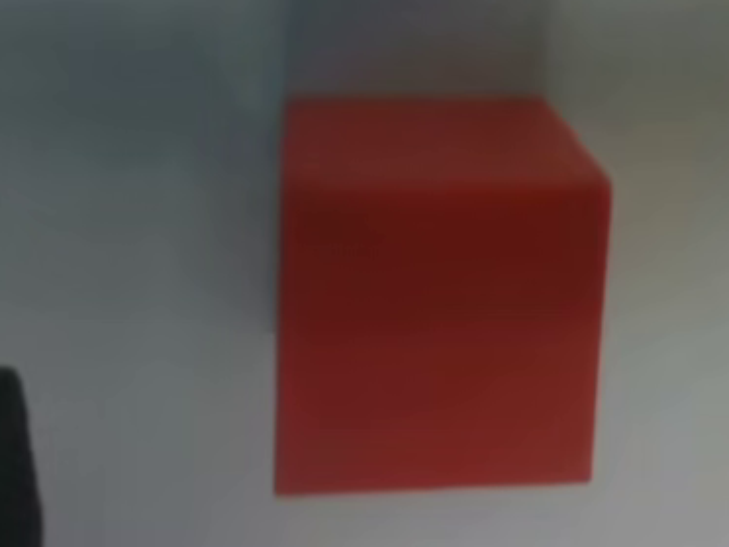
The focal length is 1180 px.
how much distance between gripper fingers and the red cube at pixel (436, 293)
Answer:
2.0cm
